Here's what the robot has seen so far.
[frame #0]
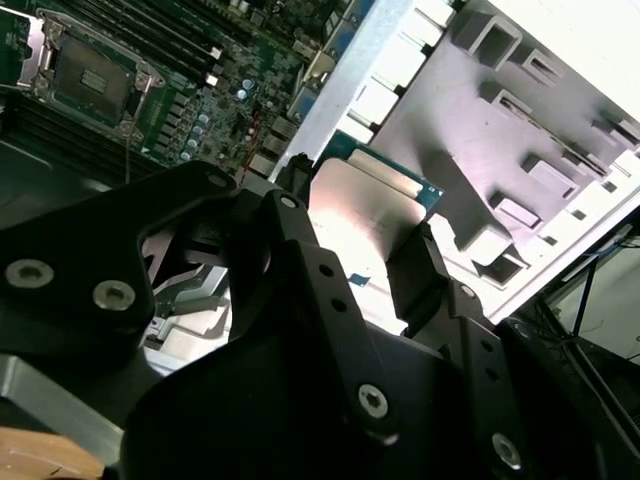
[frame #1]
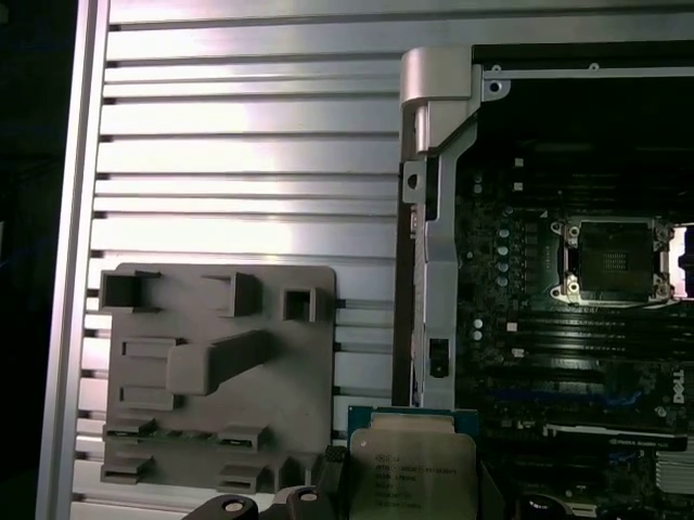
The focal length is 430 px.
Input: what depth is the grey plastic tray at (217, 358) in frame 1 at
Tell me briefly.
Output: Close to 0.273 m.
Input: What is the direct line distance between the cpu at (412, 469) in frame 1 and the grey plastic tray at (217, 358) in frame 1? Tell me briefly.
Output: Close to 0.183 m.
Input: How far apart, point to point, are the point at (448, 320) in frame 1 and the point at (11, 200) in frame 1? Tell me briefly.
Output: Estimated: 1.510 m.
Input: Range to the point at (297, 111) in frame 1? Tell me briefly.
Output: About 0.416 m from the camera.
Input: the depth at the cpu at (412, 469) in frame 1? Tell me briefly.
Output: Estimated at 0.121 m.
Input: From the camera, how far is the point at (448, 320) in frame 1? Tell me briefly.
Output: Somewhere near 0.219 m.
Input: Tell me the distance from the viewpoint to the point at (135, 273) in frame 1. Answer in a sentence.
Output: The camera is 0.379 m from the point at (135, 273) in frame 1.
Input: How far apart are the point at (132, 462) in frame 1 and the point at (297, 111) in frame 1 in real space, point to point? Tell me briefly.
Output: 0.364 m
